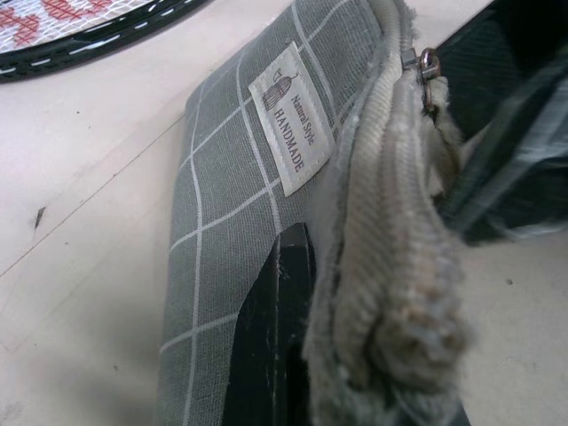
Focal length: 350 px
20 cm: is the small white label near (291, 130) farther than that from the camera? No
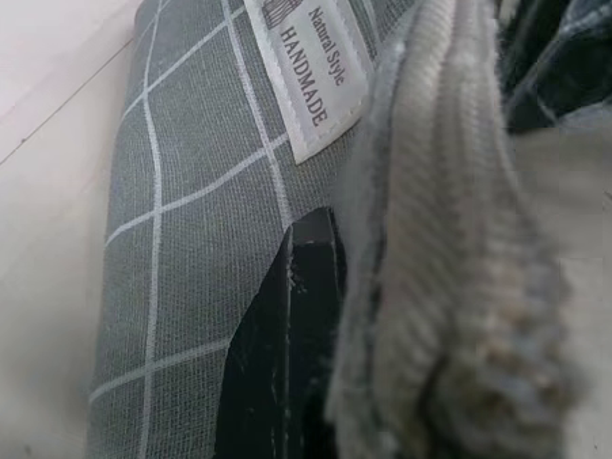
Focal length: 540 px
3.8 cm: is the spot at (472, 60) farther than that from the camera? Yes
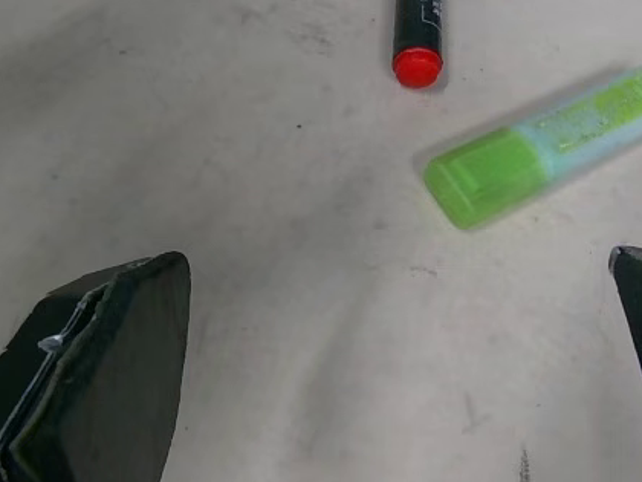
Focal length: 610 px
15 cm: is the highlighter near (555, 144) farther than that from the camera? Yes
